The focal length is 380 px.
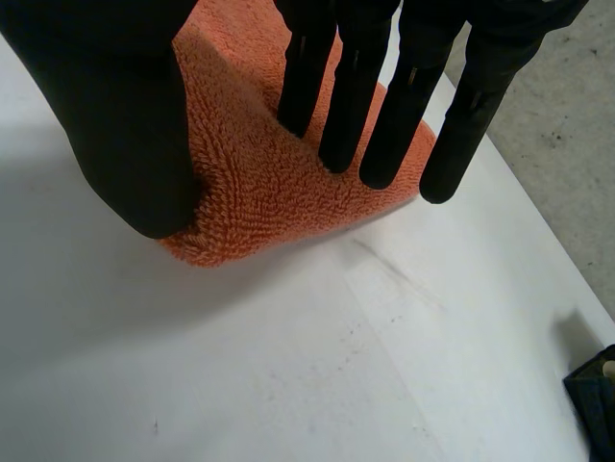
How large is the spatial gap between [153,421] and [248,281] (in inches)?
2.16

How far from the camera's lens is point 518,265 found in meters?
0.361

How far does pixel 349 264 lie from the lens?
18.3cm

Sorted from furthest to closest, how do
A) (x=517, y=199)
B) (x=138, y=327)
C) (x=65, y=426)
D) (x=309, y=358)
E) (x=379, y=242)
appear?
(x=517, y=199) → (x=379, y=242) → (x=309, y=358) → (x=138, y=327) → (x=65, y=426)

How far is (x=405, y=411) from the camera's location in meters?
0.159

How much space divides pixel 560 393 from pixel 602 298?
1.286ft

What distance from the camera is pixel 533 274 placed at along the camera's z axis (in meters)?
0.381

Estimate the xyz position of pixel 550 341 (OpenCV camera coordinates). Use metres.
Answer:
(0.207, 0.095, 0.315)

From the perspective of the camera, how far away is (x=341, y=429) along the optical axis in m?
0.133

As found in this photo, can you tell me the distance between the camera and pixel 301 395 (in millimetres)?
129

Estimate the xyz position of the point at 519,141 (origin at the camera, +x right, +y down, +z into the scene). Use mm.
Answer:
(339, -137, 591)

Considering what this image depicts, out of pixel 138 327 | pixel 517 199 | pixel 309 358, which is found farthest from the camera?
pixel 517 199

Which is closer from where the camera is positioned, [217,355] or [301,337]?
[217,355]

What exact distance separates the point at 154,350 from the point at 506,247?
353mm

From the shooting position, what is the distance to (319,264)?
16.9 centimetres

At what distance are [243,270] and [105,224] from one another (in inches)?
1.92

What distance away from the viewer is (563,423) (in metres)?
0.256

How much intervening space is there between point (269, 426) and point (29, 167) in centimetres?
10.5

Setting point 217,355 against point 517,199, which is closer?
point 217,355

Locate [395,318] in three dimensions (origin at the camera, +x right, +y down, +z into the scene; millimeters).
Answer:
(45, 44, 186)

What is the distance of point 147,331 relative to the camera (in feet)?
0.350

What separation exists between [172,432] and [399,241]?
0.163 metres

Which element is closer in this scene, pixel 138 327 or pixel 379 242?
pixel 138 327
